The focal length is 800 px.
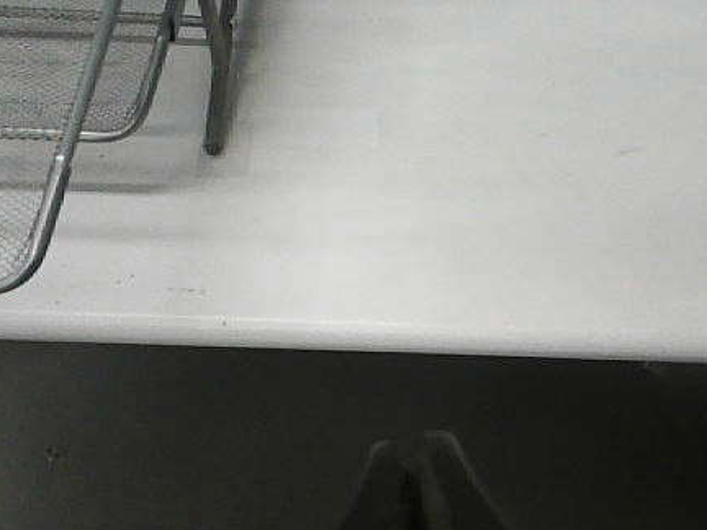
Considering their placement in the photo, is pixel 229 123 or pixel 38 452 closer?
pixel 229 123

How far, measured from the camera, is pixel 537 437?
3.704ft

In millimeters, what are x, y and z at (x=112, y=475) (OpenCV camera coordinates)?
(-344, 301, 1179)

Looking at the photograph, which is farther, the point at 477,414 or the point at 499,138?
the point at 477,414

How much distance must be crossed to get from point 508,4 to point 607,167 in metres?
0.145

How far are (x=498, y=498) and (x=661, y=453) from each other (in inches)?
9.40

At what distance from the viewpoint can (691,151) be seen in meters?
0.467

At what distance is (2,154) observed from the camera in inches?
19.53

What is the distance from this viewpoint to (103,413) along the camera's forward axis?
1.213 meters

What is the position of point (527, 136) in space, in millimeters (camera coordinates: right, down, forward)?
(105, -77, 480)

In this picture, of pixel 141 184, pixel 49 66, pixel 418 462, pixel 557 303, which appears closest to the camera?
pixel 418 462

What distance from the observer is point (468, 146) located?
48.0cm

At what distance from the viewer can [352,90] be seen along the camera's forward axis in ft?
1.664

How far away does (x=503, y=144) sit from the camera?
479mm

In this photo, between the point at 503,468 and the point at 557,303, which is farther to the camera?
the point at 503,468

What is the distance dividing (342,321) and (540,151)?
15.9 centimetres

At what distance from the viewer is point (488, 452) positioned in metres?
1.126

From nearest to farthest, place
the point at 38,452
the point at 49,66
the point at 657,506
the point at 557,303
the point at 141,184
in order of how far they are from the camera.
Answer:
the point at 557,303
the point at 141,184
the point at 49,66
the point at 657,506
the point at 38,452

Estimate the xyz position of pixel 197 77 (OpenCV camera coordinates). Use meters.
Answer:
(-0.098, -0.118, 0.518)

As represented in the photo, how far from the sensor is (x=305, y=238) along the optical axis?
0.454 meters

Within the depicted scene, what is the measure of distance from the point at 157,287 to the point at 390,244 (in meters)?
0.128

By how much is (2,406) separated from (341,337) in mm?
989

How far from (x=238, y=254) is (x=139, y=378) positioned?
2.480 ft
